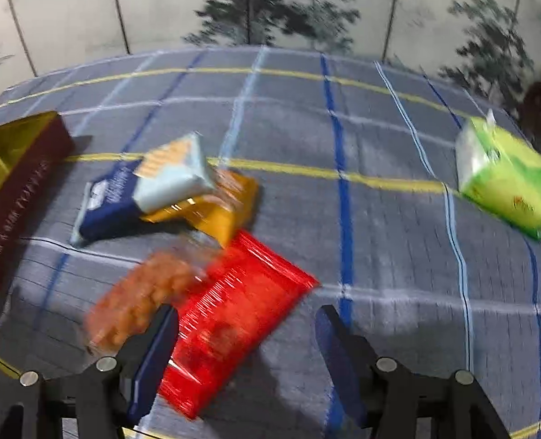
Taking 0.3m as the threshold, is pixel 454,313 beyond it from the camera? (Y/N) N
Give the depth of pixel 76,93 relative to the camera. Answer in a sentence. It's roughly 0.360m from the lens.
I'd like the distance from the camera to pixel 211,55. Tell me briefly. Roughly 0.421m from the viewpoint.
Find the distance between pixel 229,108 and the camera. Answer in a sentence. It's 0.300m away.
Quick one: depth of pixel 395,330? Tell me briefly. About 0.155m from the camera.
Distance of pixel 454,313 relative to pixel 76,93? Tell me briefly. ~0.575m
